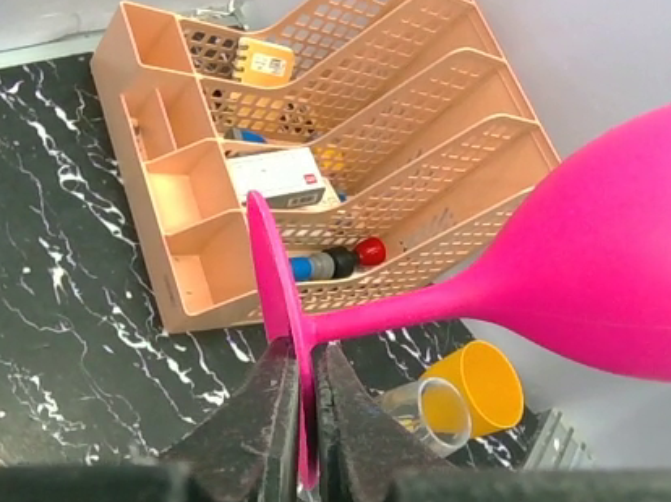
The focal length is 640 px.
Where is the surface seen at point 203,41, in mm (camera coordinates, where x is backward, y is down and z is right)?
(-723, -238, -150)

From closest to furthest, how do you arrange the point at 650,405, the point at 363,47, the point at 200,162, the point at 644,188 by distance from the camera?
the point at 644,188, the point at 200,162, the point at 363,47, the point at 650,405

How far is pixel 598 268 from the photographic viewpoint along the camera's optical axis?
15.4 centimetres

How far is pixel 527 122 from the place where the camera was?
2.113ft

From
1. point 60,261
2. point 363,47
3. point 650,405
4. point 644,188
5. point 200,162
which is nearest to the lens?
point 644,188

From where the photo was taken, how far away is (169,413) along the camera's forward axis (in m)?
0.545

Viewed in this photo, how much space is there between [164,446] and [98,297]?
5.67 inches

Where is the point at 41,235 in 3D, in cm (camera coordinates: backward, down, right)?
(-55.2, -1.4, -26.0)

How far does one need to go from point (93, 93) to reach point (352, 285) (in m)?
0.342

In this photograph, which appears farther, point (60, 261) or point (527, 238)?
point (60, 261)

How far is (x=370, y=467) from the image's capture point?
0.248ft

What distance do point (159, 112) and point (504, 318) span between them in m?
0.545

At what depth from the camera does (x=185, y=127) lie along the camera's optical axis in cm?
65.7

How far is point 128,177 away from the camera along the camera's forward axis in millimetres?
628

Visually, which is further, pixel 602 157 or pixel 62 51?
pixel 62 51

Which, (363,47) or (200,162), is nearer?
(200,162)

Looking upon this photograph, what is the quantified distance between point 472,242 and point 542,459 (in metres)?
0.364

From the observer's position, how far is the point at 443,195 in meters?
0.732

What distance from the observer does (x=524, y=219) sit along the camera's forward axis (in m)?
0.171

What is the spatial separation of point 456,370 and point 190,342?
0.247m

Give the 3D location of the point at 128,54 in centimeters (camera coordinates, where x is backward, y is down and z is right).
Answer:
(-62.4, -19.4, -20.3)

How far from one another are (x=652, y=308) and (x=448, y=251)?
1.735 ft

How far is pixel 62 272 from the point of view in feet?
1.795
